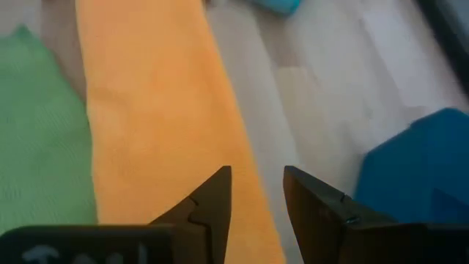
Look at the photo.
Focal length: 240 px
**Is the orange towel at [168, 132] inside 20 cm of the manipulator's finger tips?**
Yes

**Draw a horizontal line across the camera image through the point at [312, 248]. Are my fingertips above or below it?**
Above

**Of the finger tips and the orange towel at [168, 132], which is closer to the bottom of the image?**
The finger tips

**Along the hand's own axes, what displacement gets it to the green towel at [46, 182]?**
12.4 cm to the left, 2.2 cm down, 2.7 cm forward

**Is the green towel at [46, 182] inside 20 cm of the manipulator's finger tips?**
Yes

